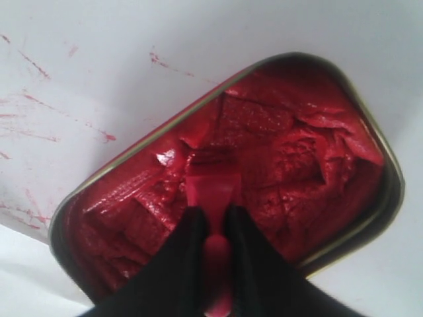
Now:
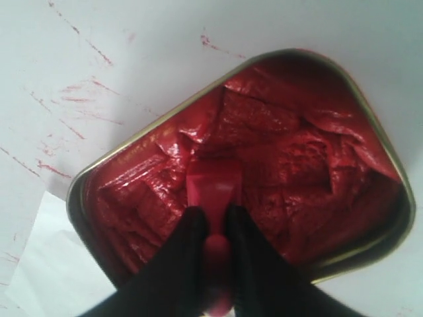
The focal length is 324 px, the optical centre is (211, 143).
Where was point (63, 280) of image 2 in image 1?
out of view
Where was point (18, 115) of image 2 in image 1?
out of view
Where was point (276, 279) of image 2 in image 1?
on the gripper
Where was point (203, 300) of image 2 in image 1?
moved
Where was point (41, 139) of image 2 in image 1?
out of view
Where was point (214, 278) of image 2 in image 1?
moved
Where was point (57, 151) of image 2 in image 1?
out of view
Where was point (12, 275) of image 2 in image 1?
out of view
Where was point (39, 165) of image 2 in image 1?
out of view
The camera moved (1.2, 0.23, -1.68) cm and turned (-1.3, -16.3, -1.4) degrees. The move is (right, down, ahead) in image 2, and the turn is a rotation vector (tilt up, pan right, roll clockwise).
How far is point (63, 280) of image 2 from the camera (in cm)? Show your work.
In image 1: out of view, so can't triangulate
Estimated depth ≈ 20.1 cm
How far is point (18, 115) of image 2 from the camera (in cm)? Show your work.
In image 1: out of view, so can't triangulate
Estimated depth ≈ 16.9 cm
